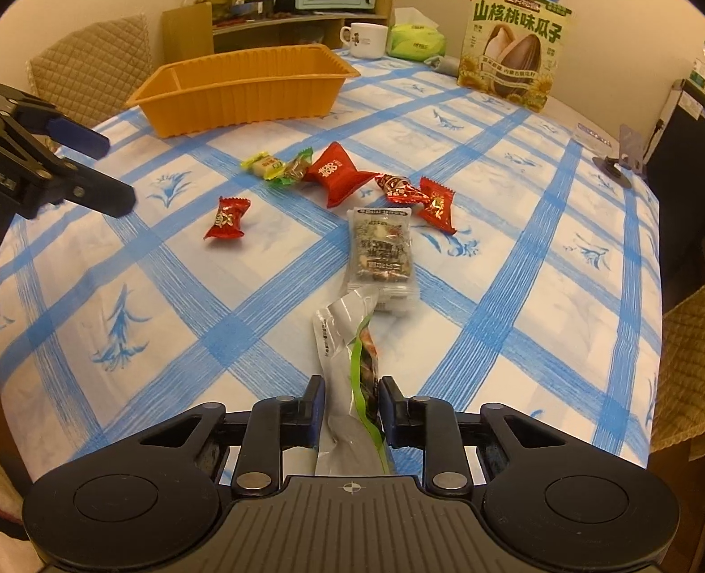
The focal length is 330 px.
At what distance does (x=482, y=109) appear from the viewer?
479mm

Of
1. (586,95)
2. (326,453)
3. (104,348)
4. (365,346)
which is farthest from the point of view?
(586,95)

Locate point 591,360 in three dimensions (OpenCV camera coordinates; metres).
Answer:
(0.174, 0.051, 0.194)

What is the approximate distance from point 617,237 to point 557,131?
1.007ft

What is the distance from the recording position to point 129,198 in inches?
5.74

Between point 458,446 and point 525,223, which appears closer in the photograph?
point 458,446

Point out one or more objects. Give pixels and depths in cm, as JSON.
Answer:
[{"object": "sunflower seed bag", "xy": [514, 53], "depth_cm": 46.2}, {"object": "checked tablecloth", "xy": [509, 308], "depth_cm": 21.6}]

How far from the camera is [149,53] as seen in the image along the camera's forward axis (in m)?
0.75

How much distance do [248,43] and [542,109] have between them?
1.29 m

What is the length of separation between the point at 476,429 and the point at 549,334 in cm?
16.1

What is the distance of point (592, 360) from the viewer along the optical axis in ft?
0.64

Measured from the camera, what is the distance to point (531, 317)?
213 mm

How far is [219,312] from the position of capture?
0.19 metres

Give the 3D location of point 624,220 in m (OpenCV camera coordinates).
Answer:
(0.355, -0.092, 0.326)

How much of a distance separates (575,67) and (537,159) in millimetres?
932

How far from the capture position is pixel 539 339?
20.2cm

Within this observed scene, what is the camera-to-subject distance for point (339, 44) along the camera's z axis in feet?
3.66

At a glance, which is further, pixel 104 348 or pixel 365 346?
pixel 104 348
